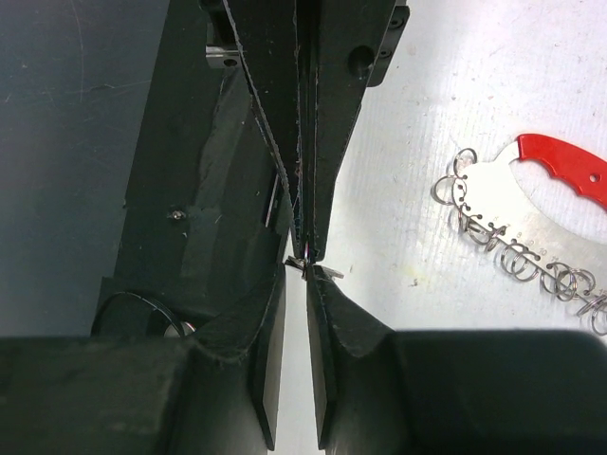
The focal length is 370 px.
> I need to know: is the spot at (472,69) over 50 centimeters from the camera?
no
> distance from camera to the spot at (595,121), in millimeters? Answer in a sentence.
Relative to the camera, the spot at (595,121) sits at a depth of 272 millimeters.
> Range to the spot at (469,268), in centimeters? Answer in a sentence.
Relative to the camera, the spot at (469,268) sits at a depth of 28.2 centimeters.
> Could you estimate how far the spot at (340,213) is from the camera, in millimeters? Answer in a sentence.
The spot at (340,213) lies at roughly 304 millimeters from the camera.
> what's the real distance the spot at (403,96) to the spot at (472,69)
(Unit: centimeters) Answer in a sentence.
In the real scene, the spot at (403,96) and the spot at (472,69) are separated by 5.6 centimeters, point to point.
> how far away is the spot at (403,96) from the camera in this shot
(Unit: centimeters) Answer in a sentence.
The spot at (403,96) has a depth from the camera of 30.0 centimeters.
